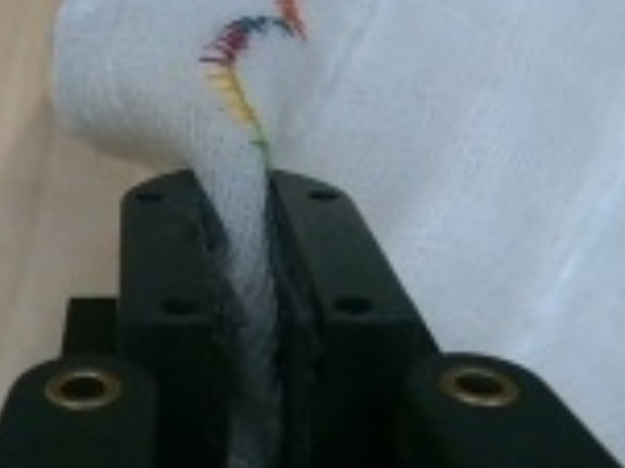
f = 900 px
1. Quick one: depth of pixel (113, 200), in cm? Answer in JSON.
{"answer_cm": 16.1}
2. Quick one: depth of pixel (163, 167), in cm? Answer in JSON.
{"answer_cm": 12.9}
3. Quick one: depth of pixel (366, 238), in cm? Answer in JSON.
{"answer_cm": 10.0}
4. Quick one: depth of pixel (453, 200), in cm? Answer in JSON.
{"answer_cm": 14.6}
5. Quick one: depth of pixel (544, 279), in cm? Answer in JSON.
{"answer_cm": 14.4}
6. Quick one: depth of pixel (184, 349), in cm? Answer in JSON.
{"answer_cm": 8.2}
